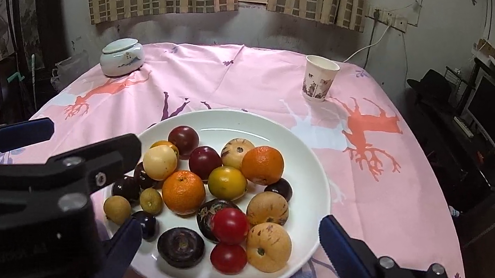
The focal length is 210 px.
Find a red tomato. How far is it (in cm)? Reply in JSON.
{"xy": [229, 222], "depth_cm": 16.9}
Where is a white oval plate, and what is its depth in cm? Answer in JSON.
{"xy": [216, 127], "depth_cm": 31.1}
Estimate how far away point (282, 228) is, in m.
0.171
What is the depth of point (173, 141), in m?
0.266
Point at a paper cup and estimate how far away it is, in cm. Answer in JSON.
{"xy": [320, 72], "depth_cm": 35.8}
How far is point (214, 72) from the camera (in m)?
0.491
